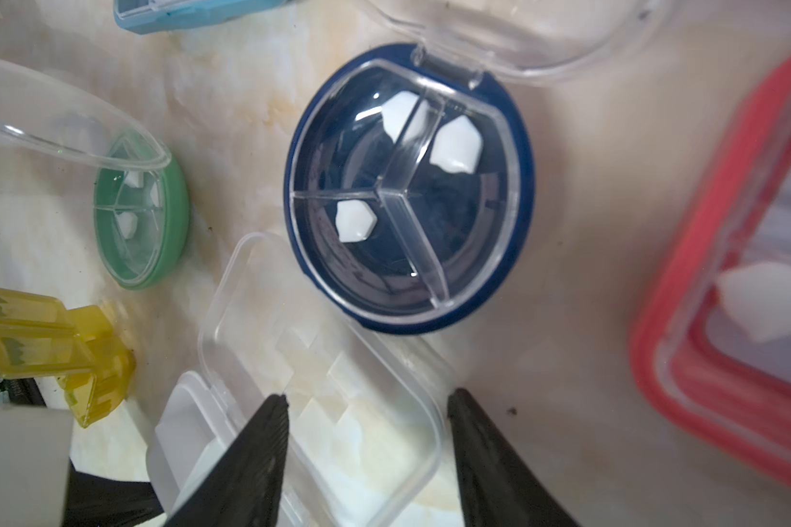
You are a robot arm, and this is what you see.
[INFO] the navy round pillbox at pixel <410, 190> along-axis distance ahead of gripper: 2.9 centimetres.
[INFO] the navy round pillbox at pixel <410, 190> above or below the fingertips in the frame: Above.
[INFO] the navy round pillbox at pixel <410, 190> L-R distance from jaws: 1.1 centimetres right.
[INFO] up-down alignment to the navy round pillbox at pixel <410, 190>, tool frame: 5.5 centimetres up.
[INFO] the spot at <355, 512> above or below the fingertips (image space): Below.
